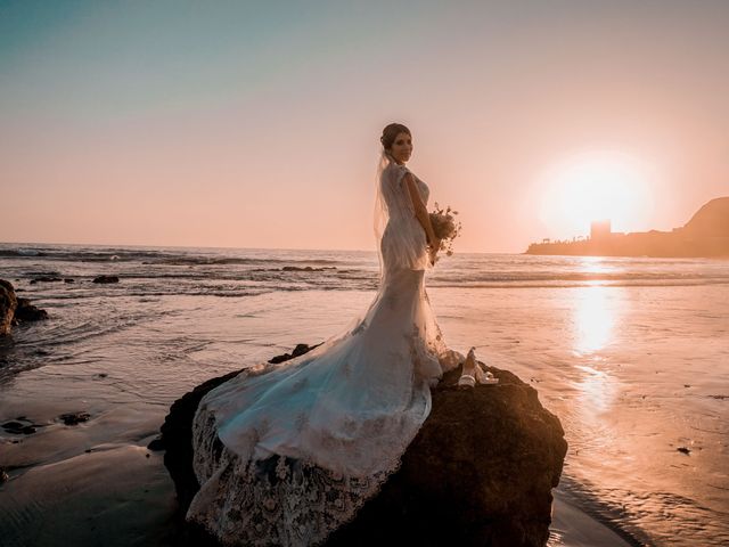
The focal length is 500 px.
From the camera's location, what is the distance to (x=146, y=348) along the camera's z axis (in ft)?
38.9

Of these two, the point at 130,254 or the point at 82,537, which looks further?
the point at 130,254

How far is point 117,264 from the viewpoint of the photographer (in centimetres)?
5225

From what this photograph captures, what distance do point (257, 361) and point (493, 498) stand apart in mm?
7562

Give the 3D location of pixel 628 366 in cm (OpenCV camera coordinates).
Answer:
(545, 192, 1029)

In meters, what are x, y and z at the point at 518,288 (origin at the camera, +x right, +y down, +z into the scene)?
(9.97, 0.99, 32.16)

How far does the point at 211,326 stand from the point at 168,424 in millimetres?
10612

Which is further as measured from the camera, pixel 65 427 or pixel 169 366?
pixel 169 366

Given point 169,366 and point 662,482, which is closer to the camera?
point 662,482

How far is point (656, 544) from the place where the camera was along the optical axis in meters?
4.23

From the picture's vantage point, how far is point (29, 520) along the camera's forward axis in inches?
175

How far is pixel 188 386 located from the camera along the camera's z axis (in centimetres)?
875

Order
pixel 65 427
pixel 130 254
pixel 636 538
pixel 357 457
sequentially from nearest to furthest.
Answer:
pixel 357 457, pixel 636 538, pixel 65 427, pixel 130 254

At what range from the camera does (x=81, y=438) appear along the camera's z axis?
20.7 feet

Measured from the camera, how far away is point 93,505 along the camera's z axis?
4.71 metres

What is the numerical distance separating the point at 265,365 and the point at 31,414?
4.41 meters

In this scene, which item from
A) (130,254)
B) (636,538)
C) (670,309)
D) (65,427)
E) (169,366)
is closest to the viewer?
(636,538)

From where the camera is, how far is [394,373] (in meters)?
4.30

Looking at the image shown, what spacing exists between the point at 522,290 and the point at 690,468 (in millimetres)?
26503

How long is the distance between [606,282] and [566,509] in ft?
126

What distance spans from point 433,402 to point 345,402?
771 mm

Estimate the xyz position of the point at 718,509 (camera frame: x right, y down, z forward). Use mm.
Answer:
(3365, 2249, 4738)

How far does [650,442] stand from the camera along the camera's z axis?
20.6ft
